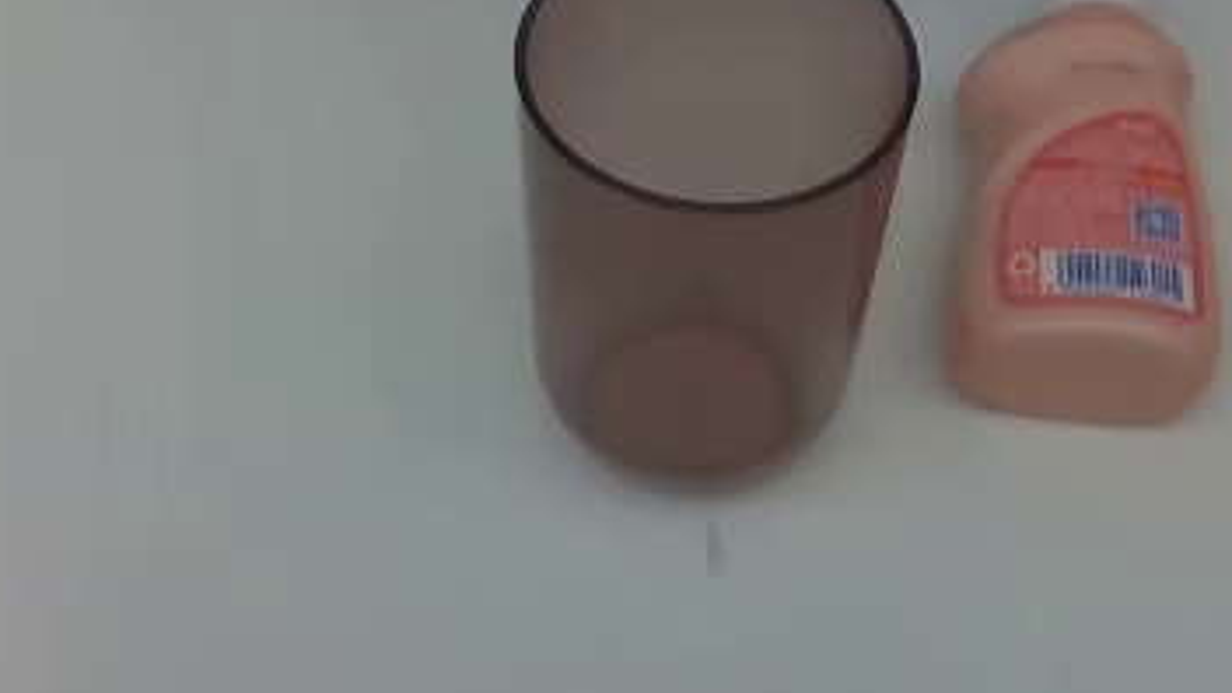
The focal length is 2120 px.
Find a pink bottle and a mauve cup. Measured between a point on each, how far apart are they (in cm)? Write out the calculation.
Pink bottle: at (1086, 316), depth: about 41.4 cm
Mauve cup: at (715, 71), depth: about 37.5 cm
Offset in the image plane: about 8.5 cm
Depth offset = 41.4 - 37.5 = 3.9 cm
Total distance = sqrt(offset in the image plane^2 + depth offset^2) = sqrt(8.5^2 + 3.9^2) = 9.4 cm
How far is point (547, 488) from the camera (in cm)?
42.1
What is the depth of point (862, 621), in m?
0.41
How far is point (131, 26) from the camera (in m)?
0.49
